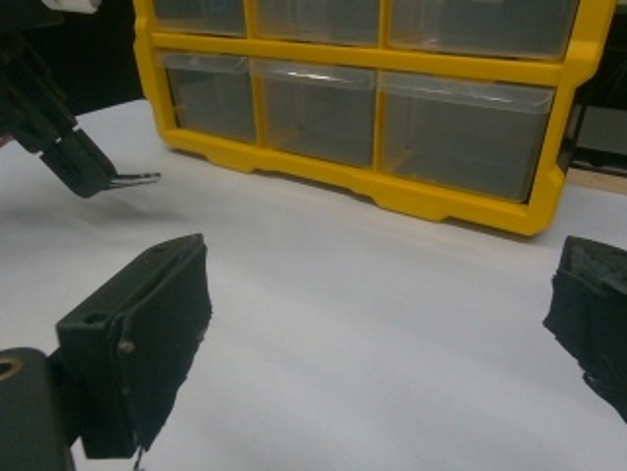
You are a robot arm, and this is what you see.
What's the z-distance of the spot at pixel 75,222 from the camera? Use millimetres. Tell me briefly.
347 mm from the camera.

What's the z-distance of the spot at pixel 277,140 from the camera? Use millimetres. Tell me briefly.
394 mm from the camera.

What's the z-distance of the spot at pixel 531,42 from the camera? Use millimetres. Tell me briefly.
246 mm from the camera.

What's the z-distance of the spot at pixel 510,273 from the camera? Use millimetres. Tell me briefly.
266 mm from the camera.

